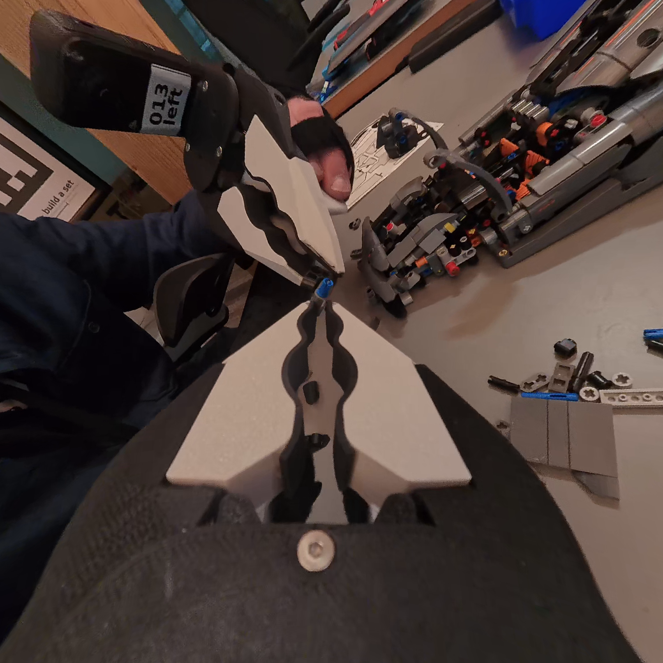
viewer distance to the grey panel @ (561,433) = 6.1 in
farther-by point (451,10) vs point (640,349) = 13.5 in
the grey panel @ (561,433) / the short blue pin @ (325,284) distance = 5.3 in
